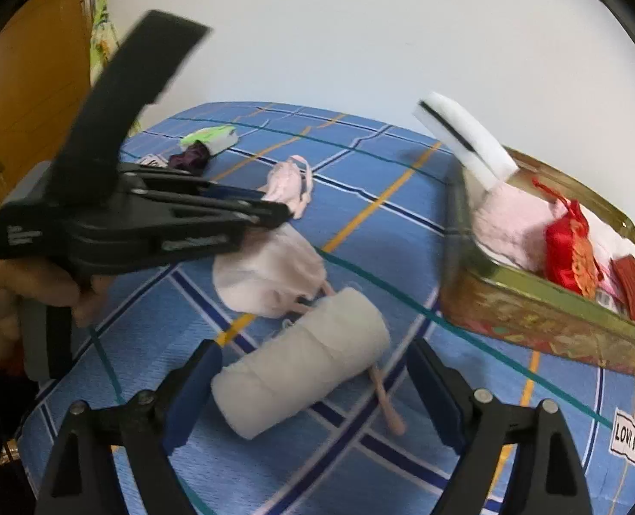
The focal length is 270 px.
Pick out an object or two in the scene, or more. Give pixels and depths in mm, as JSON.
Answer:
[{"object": "white cloth roll", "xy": [299, 362], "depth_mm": 95}]

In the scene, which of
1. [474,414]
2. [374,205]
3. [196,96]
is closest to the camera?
[474,414]

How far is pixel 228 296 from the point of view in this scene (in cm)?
13.7

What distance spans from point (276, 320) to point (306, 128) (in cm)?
28.8

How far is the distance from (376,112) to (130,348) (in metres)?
0.412

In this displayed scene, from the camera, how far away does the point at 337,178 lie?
0.242 m

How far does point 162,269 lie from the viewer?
169 mm

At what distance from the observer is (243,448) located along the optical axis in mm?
97

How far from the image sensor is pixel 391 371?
0.122 metres

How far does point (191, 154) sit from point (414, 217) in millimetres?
222

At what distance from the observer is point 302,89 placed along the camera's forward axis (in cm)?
38.6

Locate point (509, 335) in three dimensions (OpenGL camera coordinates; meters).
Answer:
(0.115, -0.045, -0.120)

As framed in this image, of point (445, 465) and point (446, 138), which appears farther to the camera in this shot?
point (446, 138)

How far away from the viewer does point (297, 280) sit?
0.140 metres

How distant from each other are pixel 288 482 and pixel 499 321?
0.453 ft

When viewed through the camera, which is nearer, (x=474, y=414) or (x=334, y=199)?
(x=474, y=414)

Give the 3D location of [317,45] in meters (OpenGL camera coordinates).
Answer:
(0.000, 0.332, -0.308)

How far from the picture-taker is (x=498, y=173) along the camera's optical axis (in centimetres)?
14.5
